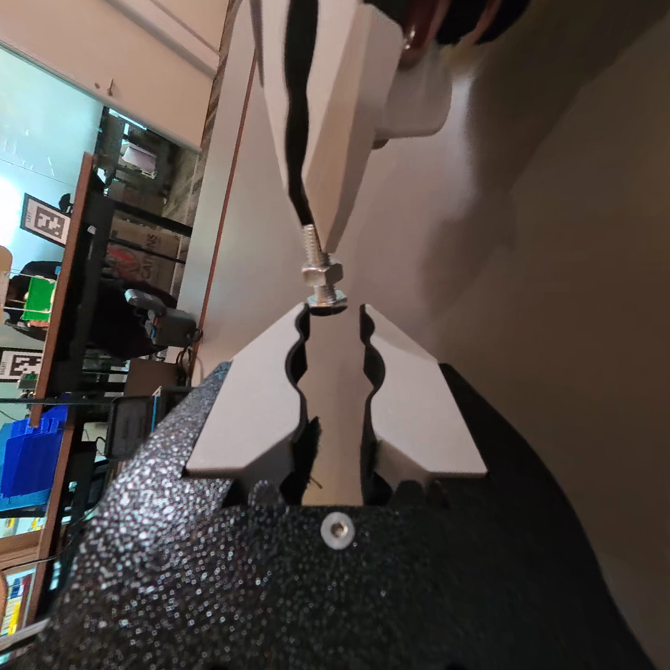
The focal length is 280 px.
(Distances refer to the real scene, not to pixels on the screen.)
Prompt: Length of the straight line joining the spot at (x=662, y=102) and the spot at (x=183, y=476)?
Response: 0.188 m

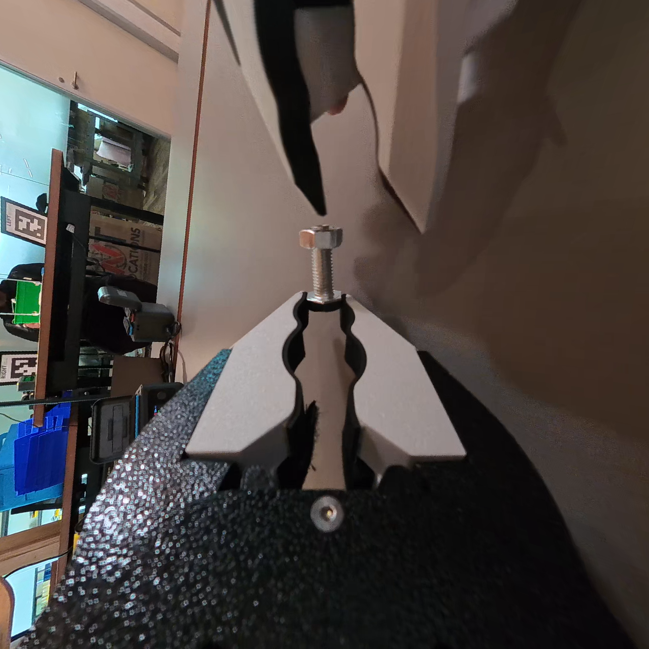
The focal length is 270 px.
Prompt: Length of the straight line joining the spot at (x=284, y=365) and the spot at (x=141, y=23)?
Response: 4.877 m

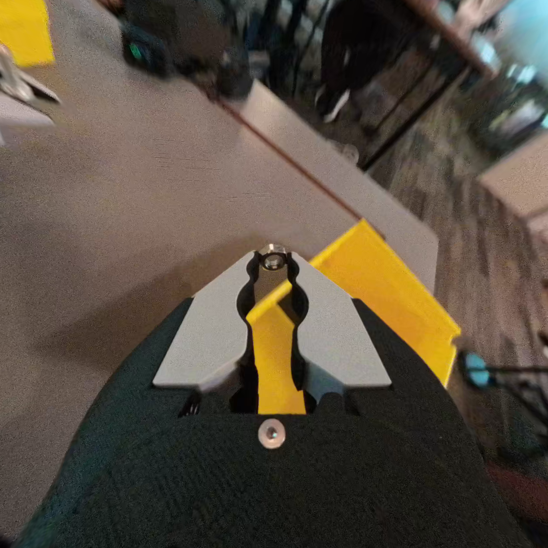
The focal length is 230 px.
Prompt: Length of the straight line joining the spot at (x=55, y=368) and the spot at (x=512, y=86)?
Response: 5.380 m

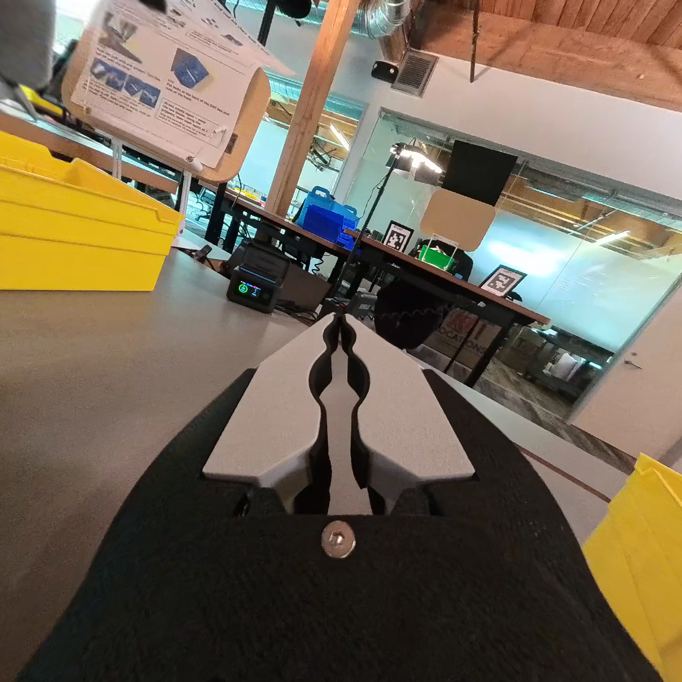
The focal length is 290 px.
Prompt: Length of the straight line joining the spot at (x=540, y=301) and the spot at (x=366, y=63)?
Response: 3.587 m

